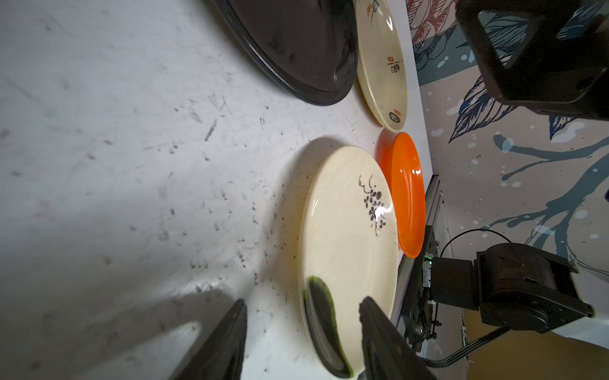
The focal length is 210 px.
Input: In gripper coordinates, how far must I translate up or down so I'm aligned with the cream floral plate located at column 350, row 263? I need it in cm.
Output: down by 4.6 centimeters
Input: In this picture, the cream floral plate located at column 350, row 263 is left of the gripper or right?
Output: right
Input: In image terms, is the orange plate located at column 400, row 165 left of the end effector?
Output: no
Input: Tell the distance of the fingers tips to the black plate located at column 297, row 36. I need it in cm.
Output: 15.1 centimeters
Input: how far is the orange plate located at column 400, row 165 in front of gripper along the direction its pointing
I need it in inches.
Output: 8.1 inches
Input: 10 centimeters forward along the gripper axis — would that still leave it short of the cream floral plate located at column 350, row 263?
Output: no
